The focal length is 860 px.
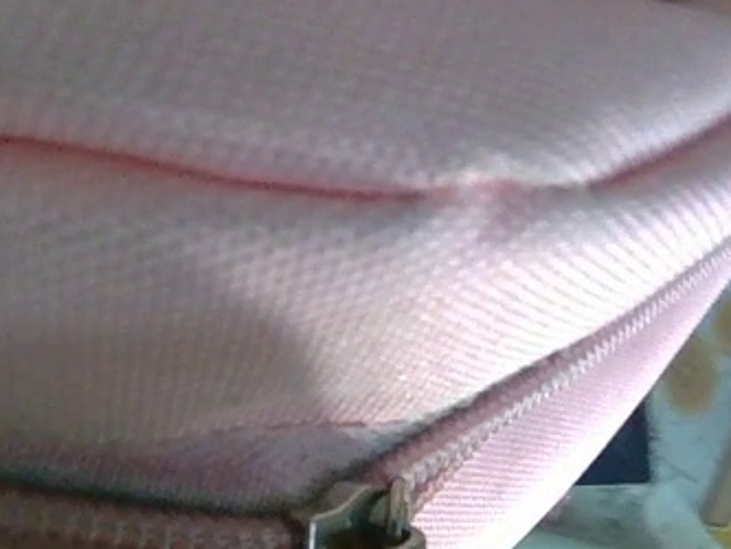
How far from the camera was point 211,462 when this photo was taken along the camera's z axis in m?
0.073

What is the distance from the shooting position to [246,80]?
0.205ft

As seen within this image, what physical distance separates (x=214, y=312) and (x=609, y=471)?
10.17 inches

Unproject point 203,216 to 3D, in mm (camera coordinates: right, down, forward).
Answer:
(-12, -4, 62)

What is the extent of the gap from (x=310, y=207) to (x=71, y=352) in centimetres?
2.1

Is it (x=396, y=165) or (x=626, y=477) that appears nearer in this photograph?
(x=396, y=165)

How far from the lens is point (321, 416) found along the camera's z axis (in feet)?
0.244

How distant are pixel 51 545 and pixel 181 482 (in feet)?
0.038

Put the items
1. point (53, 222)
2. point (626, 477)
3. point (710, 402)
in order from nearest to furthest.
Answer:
point (53, 222)
point (626, 477)
point (710, 402)

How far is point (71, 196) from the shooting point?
60 millimetres

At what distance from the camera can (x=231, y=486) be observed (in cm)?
7.3

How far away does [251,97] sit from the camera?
6.2 cm

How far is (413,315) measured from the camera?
7.0 centimetres

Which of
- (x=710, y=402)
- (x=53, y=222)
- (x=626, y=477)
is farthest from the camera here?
(x=710, y=402)

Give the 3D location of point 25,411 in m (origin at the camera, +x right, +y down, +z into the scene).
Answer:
(-0.027, 0.011, 0.067)

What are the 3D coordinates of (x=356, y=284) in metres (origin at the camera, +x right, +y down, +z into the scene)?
(-0.001, 0.001, 0.066)

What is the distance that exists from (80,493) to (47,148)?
29 millimetres

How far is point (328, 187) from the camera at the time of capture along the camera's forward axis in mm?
65

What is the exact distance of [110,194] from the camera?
61 millimetres

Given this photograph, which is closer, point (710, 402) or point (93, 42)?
point (93, 42)
